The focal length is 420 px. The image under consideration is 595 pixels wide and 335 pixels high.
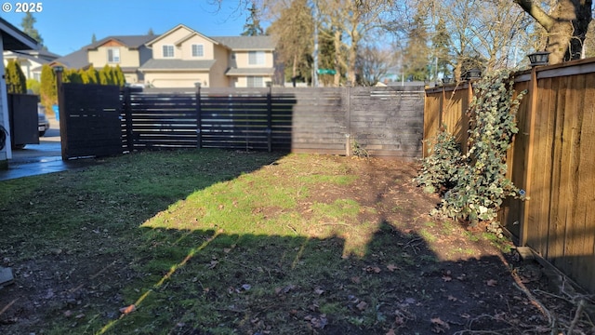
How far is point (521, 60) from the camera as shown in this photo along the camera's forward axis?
312 inches

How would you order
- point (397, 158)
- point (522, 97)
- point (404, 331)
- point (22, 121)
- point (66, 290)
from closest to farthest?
point (404, 331)
point (66, 290)
point (522, 97)
point (397, 158)
point (22, 121)

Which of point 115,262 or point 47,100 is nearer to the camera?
point 115,262

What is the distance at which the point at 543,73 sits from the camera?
12.1 feet

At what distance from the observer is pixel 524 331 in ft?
9.36

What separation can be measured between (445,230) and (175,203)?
3.62m

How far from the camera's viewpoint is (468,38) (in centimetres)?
943

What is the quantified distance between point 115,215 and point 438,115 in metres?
5.96

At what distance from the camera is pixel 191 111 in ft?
36.9

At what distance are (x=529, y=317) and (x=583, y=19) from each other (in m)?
4.82

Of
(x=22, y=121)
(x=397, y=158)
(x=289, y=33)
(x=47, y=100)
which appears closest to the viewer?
(x=397, y=158)

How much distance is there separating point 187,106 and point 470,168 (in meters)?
8.22

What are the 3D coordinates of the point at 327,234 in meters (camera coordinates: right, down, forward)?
(0.35, 0.78, 4.79)

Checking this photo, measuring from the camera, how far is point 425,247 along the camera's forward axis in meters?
4.46

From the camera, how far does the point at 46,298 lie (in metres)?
3.38

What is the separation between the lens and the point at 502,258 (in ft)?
13.5

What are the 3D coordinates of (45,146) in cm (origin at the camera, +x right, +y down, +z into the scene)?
(-861, -71, 1420)

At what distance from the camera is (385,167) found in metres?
8.94

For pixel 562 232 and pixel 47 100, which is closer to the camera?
pixel 562 232

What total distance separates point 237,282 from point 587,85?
3.18 meters

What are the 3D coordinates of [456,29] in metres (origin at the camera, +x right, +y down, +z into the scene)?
(3.65, -3.18, 9.59)

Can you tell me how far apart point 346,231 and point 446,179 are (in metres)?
2.25
